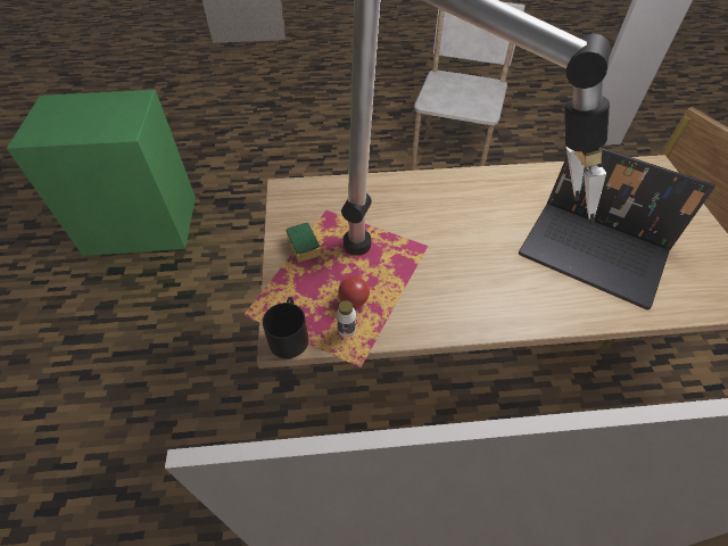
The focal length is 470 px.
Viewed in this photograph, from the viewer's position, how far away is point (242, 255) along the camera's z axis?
240.8cm

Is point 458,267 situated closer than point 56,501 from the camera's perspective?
Yes

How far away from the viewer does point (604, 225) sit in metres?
1.290

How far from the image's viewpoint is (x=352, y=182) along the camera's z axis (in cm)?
106.5

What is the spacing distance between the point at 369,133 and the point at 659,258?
82.9 cm

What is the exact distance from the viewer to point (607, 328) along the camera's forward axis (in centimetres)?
109.7

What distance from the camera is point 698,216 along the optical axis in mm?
1328

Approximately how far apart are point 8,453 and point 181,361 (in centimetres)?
68.3

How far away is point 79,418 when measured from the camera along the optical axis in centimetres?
187.1

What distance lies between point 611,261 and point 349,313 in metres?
0.702

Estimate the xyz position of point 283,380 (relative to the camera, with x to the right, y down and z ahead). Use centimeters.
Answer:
(-33.6, 45.0, 197.1)

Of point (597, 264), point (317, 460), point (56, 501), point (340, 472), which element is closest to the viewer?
point (317, 460)

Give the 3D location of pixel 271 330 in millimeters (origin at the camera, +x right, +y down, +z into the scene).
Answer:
(-211, 131, 1073)

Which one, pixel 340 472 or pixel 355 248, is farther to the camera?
pixel 355 248

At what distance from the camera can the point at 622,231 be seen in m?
1.271

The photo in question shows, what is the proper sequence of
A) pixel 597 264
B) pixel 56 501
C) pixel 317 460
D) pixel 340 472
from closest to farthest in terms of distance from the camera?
pixel 317 460
pixel 340 472
pixel 597 264
pixel 56 501

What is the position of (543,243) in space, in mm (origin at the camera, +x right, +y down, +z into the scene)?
(475, -77, 1248)

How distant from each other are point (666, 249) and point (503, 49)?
1.657m

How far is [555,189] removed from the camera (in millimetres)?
1306

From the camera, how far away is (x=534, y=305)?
3.735 feet

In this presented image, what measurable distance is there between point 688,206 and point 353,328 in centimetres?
86.7

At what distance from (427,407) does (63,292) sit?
179.4cm
